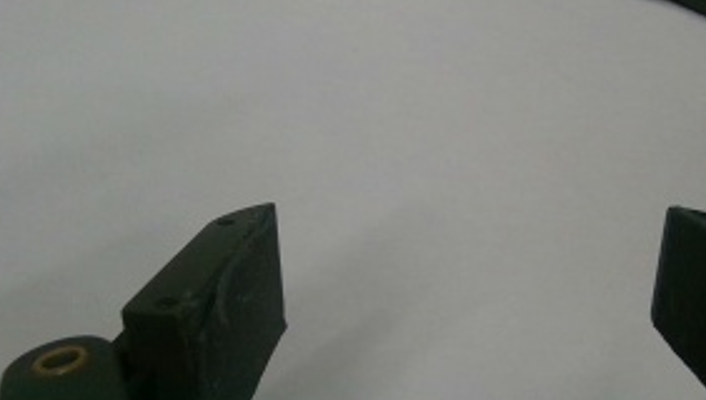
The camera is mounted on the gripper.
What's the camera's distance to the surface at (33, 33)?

0.194 m.

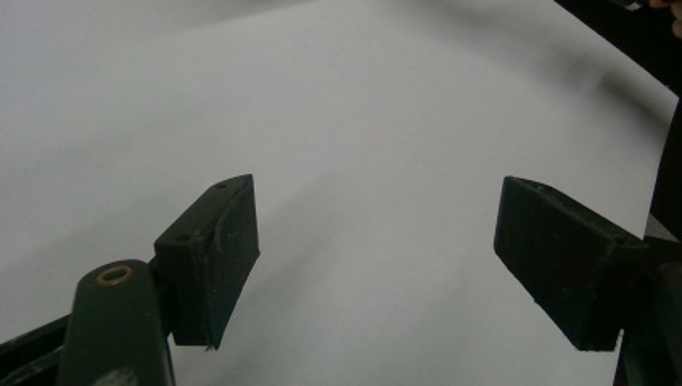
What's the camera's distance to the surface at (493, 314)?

0.183 m.

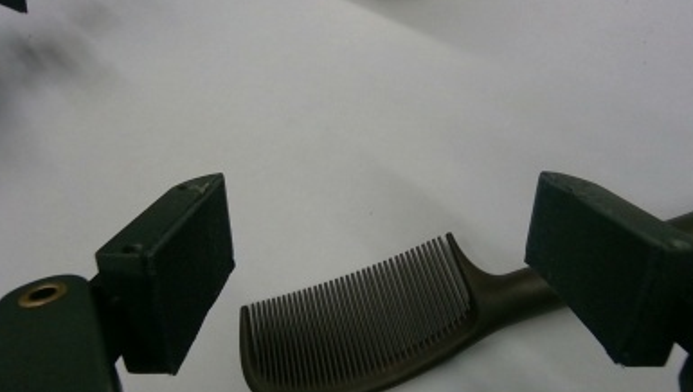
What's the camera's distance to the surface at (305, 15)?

0.285 m.

